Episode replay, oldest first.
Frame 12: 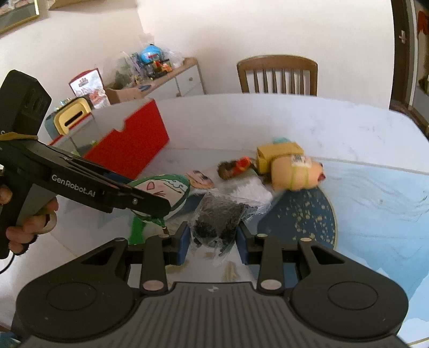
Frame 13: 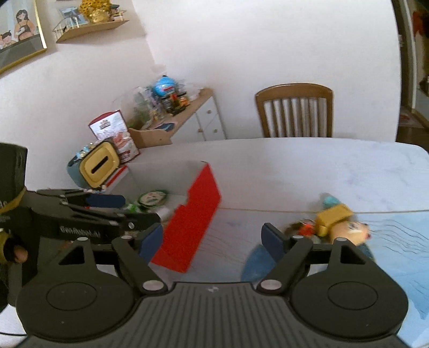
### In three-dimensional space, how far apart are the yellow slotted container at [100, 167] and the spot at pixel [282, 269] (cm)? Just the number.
76.6

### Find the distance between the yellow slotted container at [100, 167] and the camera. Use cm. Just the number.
68.3

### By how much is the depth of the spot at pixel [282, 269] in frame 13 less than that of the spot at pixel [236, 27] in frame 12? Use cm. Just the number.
83.7

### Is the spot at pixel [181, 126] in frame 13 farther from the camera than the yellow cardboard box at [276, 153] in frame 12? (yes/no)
Yes

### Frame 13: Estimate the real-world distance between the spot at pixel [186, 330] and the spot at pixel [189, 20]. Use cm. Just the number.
133.1

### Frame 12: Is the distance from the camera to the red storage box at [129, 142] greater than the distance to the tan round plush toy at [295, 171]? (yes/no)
Yes

